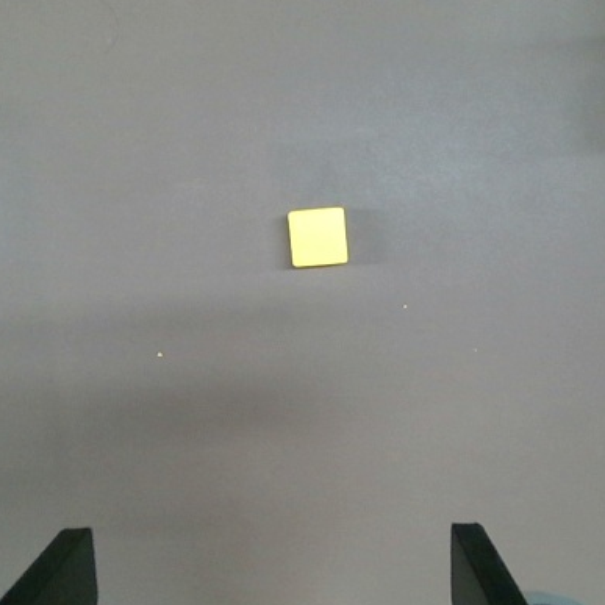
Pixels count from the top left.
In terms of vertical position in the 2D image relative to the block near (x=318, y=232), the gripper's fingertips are further down.
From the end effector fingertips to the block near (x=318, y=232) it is 397mm.
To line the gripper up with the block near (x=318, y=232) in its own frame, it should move 19mm right and 91mm up.
